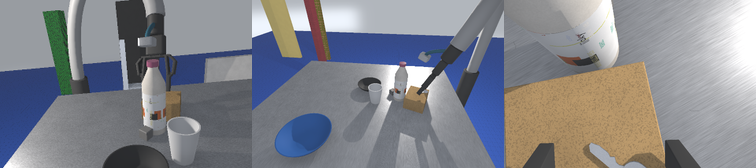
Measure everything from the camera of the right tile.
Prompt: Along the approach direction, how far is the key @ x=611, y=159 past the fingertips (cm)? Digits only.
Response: 0.6

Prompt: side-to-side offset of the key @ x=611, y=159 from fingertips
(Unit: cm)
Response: 0.1 right

